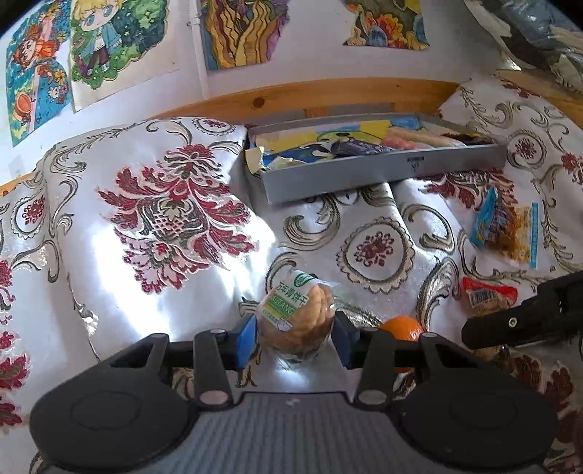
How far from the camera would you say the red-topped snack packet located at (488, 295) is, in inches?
roughly 7.3 in
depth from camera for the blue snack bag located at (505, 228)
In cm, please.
roughly 21.7 cm
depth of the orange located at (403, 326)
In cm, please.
roughly 15.7 cm
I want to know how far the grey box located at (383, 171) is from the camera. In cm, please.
roughly 27.1 cm
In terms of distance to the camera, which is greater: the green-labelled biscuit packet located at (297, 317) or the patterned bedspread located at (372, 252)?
the patterned bedspread
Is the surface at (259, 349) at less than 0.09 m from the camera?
nope
